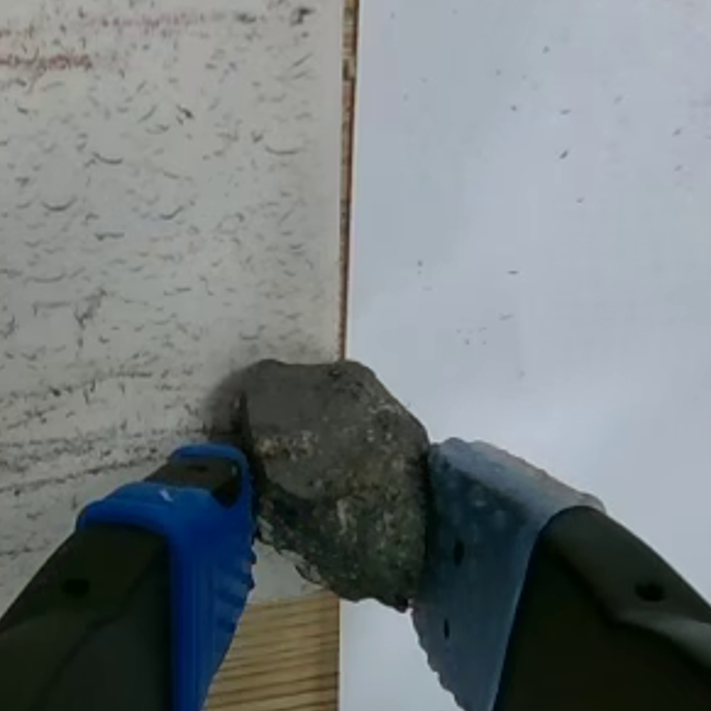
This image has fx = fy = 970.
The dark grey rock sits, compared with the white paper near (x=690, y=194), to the left in the photo.
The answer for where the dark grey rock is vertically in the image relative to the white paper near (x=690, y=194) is down.
